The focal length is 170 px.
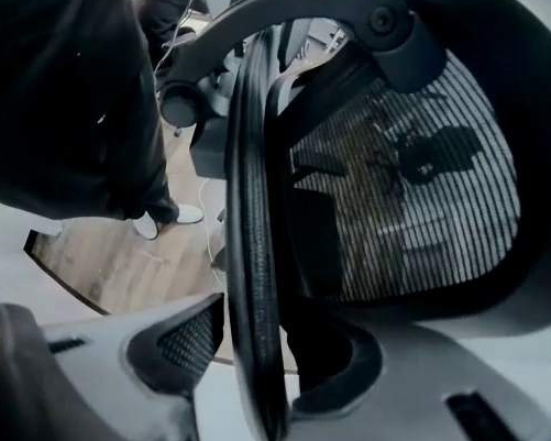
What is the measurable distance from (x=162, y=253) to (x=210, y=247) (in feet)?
1.007

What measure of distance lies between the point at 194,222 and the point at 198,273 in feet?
1.062

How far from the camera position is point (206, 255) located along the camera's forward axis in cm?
98.0

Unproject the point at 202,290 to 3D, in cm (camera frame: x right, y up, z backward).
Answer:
(-43.6, -43.3, -91.4)

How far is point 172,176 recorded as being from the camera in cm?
102.8

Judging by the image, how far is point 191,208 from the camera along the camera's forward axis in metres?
0.986

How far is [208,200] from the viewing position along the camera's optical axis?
107.5 centimetres

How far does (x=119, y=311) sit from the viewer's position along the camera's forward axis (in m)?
0.678

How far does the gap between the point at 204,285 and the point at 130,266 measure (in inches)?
18.86

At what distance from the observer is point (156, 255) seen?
863 millimetres

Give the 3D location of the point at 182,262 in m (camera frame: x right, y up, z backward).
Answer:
(-0.569, -0.261, -0.913)

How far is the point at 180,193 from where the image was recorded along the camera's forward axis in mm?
1022

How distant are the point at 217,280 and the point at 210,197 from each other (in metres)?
0.560

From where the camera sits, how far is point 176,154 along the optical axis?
3.545ft

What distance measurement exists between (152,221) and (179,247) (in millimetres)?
233

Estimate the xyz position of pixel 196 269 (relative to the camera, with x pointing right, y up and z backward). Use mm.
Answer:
(-484, -309, -935)

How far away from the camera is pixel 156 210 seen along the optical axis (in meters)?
0.742

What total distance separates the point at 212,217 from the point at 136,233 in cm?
51.0
